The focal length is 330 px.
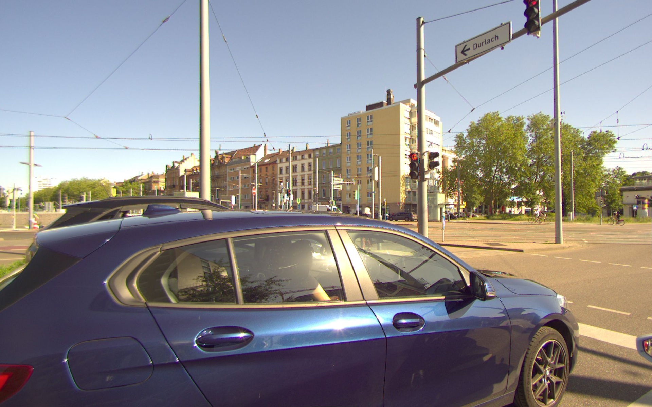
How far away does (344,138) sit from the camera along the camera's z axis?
77.4 m

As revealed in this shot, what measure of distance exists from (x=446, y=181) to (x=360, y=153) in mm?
19570

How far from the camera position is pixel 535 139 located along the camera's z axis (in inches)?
2568

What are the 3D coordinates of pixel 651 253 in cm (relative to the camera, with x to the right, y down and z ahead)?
(1082, 154, 1119)

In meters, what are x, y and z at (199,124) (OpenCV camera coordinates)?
(-3.29, -2.00, 8.51)

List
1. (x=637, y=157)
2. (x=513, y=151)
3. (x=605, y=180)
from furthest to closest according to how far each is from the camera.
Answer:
(x=605, y=180) > (x=513, y=151) > (x=637, y=157)

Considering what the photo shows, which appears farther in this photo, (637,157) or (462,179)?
(462,179)

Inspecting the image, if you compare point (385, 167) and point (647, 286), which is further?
point (385, 167)

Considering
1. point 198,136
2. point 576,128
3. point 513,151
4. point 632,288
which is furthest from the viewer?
point 576,128

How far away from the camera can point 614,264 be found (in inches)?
354

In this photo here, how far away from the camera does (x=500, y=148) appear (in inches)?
2300

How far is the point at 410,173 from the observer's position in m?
10.4

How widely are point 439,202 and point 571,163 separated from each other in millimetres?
28203

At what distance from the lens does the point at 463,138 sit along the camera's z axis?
228ft

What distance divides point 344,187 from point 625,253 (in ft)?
218

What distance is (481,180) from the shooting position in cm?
6851

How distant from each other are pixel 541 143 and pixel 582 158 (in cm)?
1155

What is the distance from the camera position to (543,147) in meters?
61.9

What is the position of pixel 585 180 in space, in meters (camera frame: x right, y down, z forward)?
(47.55, -4.44, 61.84)

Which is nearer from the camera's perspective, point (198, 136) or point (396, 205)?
point (198, 136)

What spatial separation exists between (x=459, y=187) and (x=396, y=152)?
13.9 m

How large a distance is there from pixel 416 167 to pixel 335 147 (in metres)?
70.4

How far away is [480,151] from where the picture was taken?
6593 cm
